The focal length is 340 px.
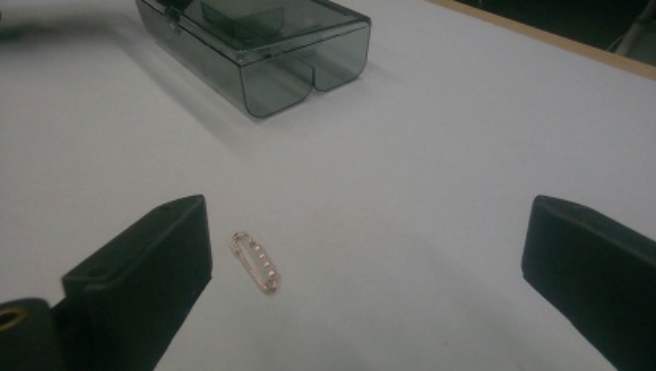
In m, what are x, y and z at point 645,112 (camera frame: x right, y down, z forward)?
(0.264, -0.060, 0.282)

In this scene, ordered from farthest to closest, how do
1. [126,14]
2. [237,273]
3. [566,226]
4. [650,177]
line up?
[126,14] → [650,177] → [237,273] → [566,226]

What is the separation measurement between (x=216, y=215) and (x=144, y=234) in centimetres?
12.3

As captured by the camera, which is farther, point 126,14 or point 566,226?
point 126,14

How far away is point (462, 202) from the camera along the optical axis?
0.202m

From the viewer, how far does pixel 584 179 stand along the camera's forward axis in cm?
22.0

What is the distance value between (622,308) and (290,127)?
0.692 ft

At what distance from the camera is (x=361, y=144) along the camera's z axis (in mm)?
238

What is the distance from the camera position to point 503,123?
26.3 centimetres

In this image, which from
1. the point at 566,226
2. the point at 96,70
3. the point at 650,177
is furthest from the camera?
the point at 96,70

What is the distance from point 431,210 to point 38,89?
315 millimetres

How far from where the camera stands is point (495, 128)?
25.8 centimetres

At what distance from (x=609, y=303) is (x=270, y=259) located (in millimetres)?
133

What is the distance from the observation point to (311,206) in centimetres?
19.6

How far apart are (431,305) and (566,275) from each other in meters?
0.085

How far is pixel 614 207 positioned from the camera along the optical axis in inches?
7.99

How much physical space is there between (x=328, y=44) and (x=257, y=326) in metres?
0.210

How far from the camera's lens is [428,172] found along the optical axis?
219 millimetres

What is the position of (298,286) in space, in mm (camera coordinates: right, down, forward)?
(-14, 47, 160)

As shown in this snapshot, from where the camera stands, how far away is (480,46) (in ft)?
1.191

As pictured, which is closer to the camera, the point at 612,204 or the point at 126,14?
the point at 612,204

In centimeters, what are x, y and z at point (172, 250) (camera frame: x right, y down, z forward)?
(-3.2, 1.3, 7.0)

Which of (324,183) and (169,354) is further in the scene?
(324,183)
